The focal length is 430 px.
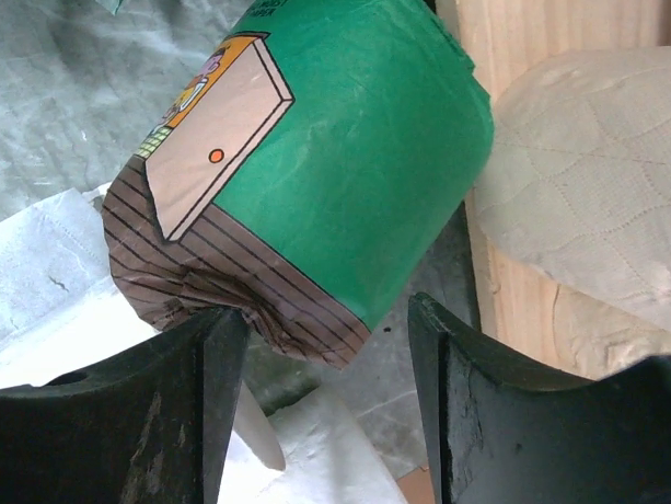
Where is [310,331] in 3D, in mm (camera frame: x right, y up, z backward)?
(-8, -25, -134)

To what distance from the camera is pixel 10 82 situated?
0.566 ft

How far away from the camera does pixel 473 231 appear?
231 mm

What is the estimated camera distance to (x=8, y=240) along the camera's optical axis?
0.187 metres

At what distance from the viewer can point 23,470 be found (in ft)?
0.153

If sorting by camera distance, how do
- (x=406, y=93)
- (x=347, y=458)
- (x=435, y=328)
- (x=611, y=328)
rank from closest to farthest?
1. (x=435, y=328)
2. (x=406, y=93)
3. (x=347, y=458)
4. (x=611, y=328)

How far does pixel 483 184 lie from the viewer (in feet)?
0.670

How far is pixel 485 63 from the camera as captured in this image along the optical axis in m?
0.190

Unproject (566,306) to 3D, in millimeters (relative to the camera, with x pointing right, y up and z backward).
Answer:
(141, -33, -258)

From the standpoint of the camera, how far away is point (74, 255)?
198 mm

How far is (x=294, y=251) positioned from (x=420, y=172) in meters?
0.049

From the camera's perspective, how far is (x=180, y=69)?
197 millimetres

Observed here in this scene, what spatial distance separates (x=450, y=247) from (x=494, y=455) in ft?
0.795

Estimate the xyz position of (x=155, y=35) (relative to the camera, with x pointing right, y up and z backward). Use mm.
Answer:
(-79, 95, -189)

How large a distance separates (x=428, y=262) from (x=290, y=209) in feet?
0.636

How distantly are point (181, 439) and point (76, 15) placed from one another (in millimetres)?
178

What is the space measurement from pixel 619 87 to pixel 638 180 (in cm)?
3.9

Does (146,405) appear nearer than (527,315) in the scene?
Yes

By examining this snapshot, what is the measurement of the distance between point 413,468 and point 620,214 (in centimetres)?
29.4

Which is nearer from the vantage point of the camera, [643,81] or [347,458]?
[643,81]

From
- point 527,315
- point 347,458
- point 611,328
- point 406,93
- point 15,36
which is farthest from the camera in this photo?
point 527,315

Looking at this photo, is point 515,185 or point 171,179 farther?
point 515,185

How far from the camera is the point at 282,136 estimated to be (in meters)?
0.123
